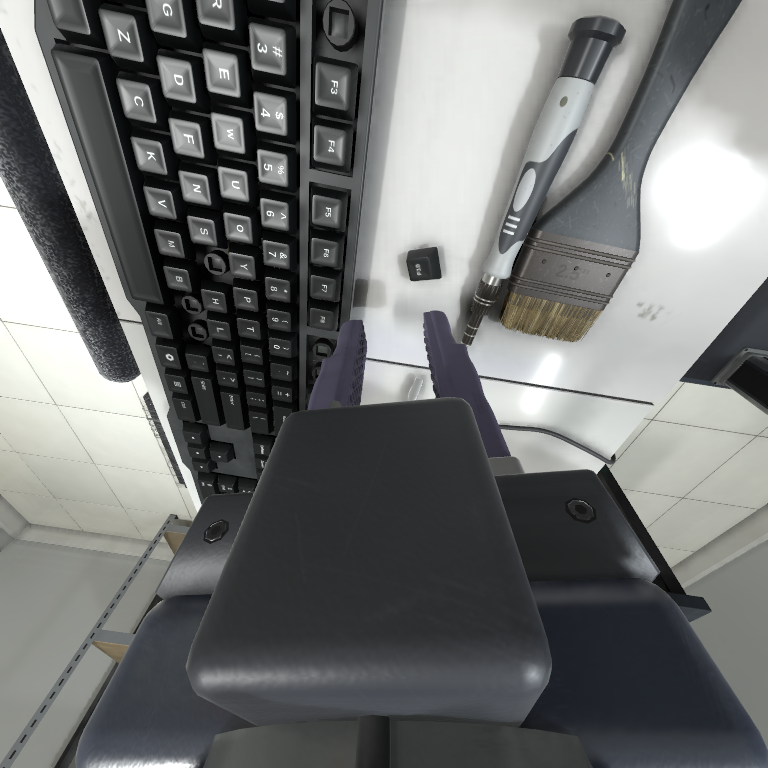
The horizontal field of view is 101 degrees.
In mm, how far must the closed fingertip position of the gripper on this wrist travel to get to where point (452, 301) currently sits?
55

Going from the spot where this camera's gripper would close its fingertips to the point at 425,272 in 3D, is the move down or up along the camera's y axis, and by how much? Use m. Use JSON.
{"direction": "up", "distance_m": 0.035}

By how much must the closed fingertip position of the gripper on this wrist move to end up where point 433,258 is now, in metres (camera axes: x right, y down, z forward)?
(0.022, -0.041, 0.008)

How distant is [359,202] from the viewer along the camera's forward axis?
156mm

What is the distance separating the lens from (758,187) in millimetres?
153

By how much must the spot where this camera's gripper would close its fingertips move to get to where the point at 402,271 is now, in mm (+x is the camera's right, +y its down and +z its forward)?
(6, -40, 24)

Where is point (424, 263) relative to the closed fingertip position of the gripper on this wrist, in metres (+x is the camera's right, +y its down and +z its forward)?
(0.017, -0.039, 0.009)

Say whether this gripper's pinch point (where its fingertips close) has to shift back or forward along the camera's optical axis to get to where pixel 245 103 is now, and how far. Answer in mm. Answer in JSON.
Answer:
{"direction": "back", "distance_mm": 33}

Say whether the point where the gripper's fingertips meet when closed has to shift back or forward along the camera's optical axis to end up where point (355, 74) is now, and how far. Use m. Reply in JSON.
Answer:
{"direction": "back", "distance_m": 0.040}

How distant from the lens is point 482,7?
4.97 inches

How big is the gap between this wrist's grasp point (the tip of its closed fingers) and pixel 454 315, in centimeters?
5.7

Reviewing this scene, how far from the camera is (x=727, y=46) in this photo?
5.01 inches

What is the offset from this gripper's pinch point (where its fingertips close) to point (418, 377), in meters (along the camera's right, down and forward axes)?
(0.020, 0.024, 0.068)

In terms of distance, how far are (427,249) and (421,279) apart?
1.6cm

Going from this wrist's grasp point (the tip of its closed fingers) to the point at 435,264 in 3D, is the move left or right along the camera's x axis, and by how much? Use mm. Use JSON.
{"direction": "right", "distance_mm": 23}

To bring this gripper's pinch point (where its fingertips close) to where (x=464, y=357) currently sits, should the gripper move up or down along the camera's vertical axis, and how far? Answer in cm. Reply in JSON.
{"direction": "down", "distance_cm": 1.8}

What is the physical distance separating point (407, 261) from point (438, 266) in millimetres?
18

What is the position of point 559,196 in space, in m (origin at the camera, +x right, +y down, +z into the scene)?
(0.090, -0.096, 0.161)

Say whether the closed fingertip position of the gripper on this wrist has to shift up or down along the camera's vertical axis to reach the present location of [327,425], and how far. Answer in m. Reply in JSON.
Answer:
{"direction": "down", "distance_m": 0.035}
